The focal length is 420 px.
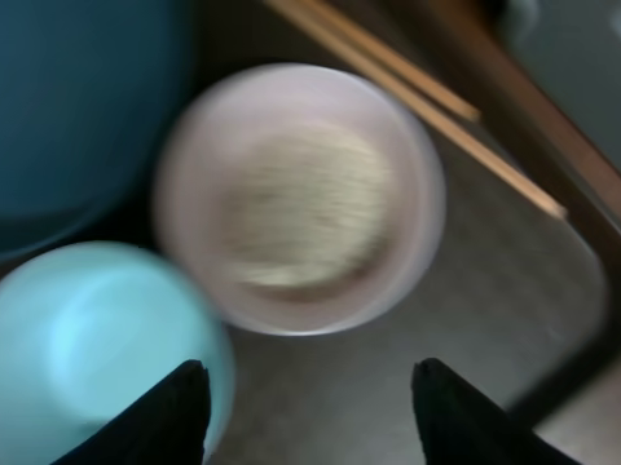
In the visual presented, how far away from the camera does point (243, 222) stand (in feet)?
0.716

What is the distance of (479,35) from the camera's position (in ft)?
0.732

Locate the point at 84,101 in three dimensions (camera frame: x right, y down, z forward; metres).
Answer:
(-0.126, -0.074, 0.233)

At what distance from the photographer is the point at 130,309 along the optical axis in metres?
0.213

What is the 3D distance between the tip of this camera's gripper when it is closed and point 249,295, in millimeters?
112

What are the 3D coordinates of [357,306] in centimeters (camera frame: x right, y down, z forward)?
(2.4, 3.8, 21.3)

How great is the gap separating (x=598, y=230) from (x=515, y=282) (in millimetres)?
50

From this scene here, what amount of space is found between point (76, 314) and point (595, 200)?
0.273 meters

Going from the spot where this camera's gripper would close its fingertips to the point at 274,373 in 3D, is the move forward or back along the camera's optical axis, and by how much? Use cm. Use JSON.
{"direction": "forward", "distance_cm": 12.5}

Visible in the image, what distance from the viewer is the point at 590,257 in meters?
0.217

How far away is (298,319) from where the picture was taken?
0.202 metres

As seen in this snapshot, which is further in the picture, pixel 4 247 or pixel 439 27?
pixel 439 27

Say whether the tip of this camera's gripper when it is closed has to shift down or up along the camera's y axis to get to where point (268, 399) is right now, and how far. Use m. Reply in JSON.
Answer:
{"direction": "down", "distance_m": 0.054}

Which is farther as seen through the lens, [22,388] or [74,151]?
[74,151]

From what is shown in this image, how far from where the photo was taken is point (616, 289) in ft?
0.706

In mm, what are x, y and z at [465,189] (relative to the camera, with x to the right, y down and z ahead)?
(81, -23, 221)

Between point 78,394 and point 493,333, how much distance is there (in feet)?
0.723

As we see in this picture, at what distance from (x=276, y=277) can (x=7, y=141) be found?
0.562 ft

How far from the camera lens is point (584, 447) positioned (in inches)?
8.38

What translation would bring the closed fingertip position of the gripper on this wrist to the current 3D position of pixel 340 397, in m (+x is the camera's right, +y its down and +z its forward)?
(0.018, 0.052, 0.124)

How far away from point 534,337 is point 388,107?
0.457 feet

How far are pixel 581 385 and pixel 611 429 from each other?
0.026 metres

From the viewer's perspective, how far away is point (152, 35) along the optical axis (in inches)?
9.23

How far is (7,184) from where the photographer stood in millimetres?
230
